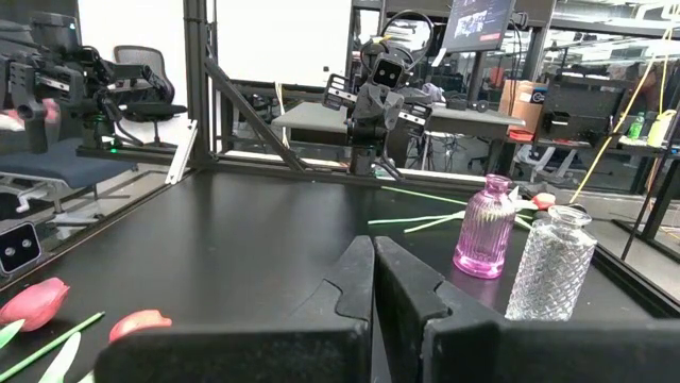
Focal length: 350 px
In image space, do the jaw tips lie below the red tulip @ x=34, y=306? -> No.
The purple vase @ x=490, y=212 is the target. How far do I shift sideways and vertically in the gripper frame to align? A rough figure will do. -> Right 17 centimetres, then down 12 centimetres.
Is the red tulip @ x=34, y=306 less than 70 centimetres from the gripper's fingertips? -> Yes.
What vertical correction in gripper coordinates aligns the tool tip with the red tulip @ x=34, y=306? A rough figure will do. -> Down 14 centimetres.
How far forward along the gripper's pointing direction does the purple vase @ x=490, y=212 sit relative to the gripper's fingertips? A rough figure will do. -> About 30 centimetres.
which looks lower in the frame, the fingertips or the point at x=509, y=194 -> The fingertips.
